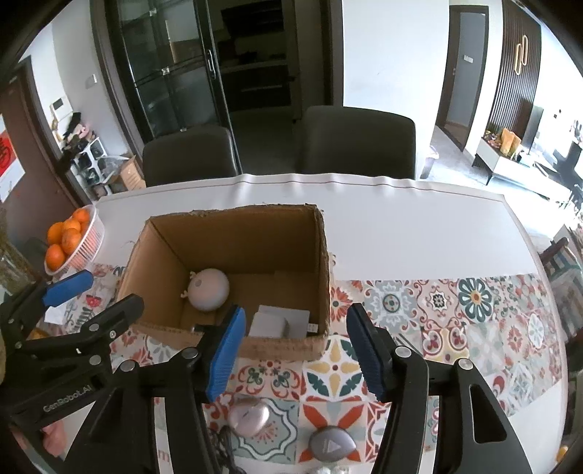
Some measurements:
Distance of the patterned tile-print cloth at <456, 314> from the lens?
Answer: 0.299 m.
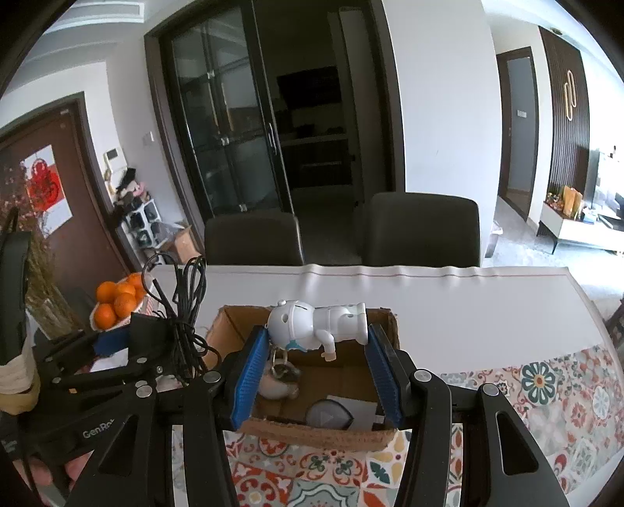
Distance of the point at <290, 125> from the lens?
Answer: 2.839 m.
